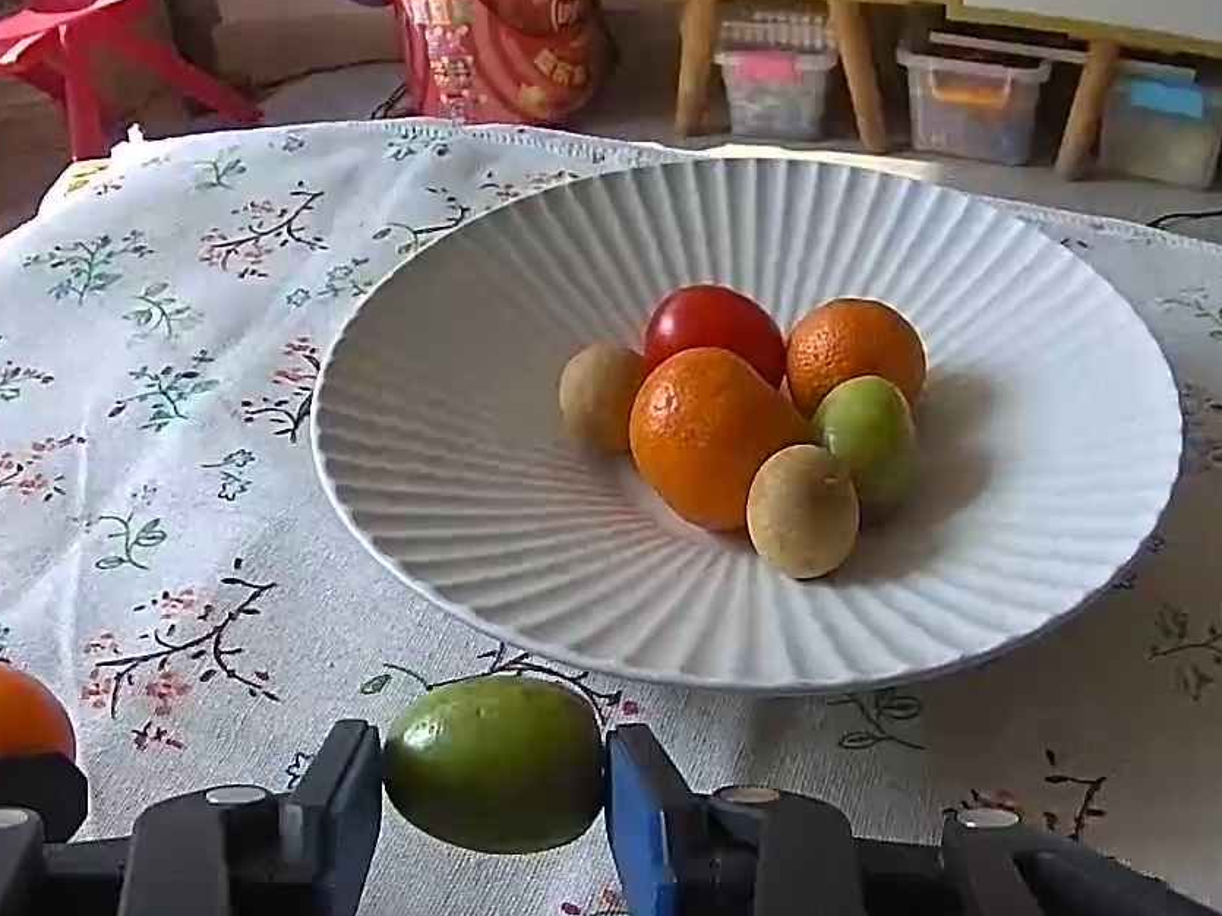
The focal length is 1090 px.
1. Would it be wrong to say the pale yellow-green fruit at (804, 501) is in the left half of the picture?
yes
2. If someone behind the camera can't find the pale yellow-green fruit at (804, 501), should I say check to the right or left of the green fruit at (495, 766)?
right
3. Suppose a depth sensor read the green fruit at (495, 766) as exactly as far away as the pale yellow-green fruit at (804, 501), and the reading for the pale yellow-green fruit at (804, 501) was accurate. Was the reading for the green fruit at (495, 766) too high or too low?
too high
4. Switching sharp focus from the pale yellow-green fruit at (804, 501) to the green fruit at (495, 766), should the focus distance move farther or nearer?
nearer
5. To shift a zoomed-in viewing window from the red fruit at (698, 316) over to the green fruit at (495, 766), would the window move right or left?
left
